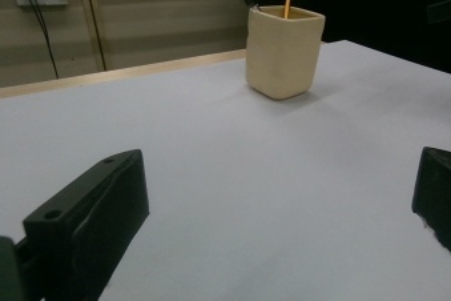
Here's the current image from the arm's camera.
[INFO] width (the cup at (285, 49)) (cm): 9.7
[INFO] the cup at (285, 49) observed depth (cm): 36.3
